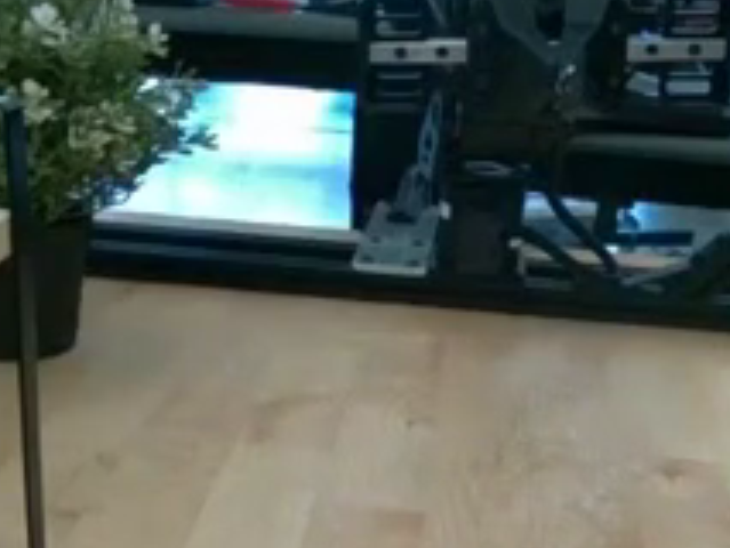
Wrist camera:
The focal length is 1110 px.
Determine whether the point at (618, 316) is located at a distance greater than 2 metres from the camera. no
how far apart the point at (32, 440) and the point at (135, 114)
Give it in metres. Leave out the unit. 0.249
Guess how far the point at (32, 440) is from the lens. Give it in metres. Leave out the unit. 0.366
please estimate depth for the point at (269, 142)
Give it in metres. Leave out the unit. 1.150
The point at (618, 316) from the point at (269, 142), distance (metres)? Leave out the unit. 0.509
What's the depth of the point at (642, 422) in this frame (metres)? Leave out the unit. 0.583
Which lies at a shorter distance from the camera: the point at (457, 142) or the point at (135, 114)? point at (135, 114)
